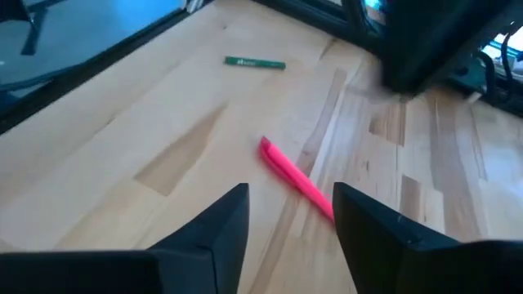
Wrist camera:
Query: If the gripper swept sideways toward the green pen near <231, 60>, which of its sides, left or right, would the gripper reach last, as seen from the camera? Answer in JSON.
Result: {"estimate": "left"}
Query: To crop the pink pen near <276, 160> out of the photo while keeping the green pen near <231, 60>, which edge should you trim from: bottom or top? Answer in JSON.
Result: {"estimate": "bottom"}
